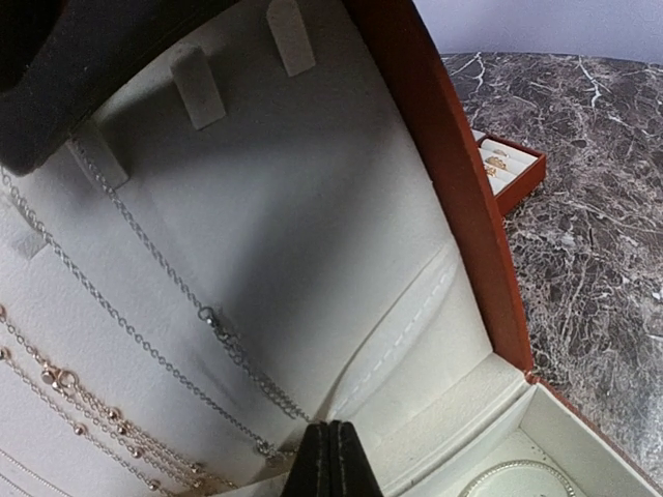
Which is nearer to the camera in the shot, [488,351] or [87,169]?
[87,169]

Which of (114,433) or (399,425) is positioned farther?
(399,425)

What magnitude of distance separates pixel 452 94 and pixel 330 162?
3.3 cm

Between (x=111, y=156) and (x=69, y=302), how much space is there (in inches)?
1.35

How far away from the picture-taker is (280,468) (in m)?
0.101

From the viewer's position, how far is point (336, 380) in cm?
9.9

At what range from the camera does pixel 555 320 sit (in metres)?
0.175

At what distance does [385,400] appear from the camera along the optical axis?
10.8 cm

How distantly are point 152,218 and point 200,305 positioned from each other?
2.3 centimetres

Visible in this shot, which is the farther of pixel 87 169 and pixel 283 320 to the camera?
pixel 283 320

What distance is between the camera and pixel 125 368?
0.246 ft

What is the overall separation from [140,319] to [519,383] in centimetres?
12.5

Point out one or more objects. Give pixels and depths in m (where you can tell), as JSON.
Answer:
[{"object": "bracelet hoop", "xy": [517, 469]}, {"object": "lid", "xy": [312, 207], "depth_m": 0.084}]

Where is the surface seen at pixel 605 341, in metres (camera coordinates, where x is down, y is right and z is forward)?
(0.051, 0.160, 0.152)

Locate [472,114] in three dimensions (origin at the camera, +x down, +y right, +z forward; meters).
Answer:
(-0.155, 0.172, 0.363)

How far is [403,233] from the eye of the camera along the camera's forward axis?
3.77 inches

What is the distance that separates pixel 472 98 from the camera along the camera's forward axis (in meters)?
0.390

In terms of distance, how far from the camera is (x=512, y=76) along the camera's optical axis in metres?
0.406
